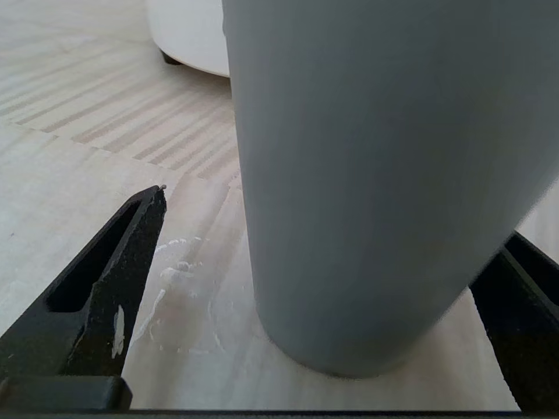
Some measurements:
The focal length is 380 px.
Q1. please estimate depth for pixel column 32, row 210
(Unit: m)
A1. 0.161 m

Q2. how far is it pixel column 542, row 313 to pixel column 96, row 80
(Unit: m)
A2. 0.286 m

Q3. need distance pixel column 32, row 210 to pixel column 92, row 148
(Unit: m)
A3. 0.052 m

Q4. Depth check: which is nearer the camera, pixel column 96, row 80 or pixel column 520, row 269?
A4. Pixel column 520, row 269

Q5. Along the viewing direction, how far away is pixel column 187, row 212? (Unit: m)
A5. 0.164 m

